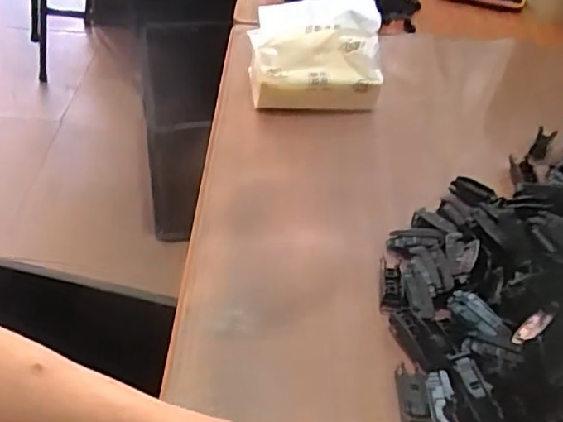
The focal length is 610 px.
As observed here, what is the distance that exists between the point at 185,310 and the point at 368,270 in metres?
0.154

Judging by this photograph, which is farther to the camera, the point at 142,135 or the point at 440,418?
the point at 142,135

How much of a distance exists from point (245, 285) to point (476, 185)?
24.6cm

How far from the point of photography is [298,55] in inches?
26.02

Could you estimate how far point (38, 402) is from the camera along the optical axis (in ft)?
0.993

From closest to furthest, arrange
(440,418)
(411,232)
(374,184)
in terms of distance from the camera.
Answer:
(440,418)
(411,232)
(374,184)

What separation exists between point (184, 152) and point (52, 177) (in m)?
0.587

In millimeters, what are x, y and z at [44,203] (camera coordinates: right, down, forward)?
(-630, -20, 1568)

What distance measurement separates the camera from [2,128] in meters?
1.615

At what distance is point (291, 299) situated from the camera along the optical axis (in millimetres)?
484

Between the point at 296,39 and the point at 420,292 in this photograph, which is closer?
the point at 420,292

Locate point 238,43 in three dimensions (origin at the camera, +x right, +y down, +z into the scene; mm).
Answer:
(-56, -217, 797)

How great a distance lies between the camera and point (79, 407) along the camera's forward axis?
0.995 feet

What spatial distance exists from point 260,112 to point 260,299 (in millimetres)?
269

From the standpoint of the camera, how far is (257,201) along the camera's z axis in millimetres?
559

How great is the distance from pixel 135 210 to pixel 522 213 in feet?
3.518

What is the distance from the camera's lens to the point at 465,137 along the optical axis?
69.3 centimetres

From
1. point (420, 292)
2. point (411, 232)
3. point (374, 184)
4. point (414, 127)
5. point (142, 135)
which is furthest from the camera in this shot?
point (142, 135)

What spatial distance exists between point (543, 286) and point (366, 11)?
0.364 meters

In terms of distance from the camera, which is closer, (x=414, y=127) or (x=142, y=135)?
(x=414, y=127)

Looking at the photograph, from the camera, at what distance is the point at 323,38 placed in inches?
26.19

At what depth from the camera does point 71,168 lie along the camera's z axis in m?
1.560

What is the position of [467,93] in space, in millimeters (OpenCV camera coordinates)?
(222, -141, 767)
